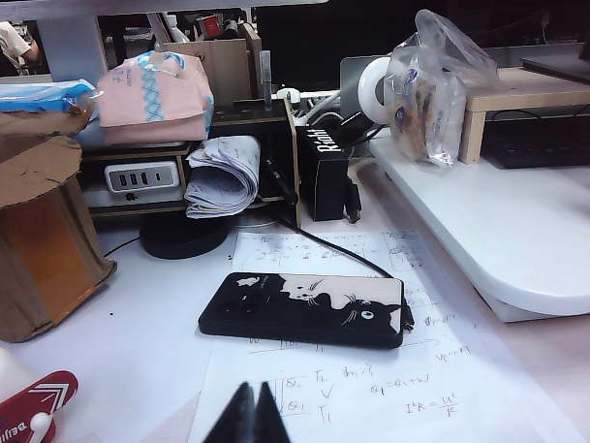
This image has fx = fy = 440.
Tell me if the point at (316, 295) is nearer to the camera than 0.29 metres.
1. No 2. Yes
1.

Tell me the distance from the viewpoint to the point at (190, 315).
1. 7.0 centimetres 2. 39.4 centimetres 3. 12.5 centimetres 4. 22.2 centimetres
2.

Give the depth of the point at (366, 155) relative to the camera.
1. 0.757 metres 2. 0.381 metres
1.

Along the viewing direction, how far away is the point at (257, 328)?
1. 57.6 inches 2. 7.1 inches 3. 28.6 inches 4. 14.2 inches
4.

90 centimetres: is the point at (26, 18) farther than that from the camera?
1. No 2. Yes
1.

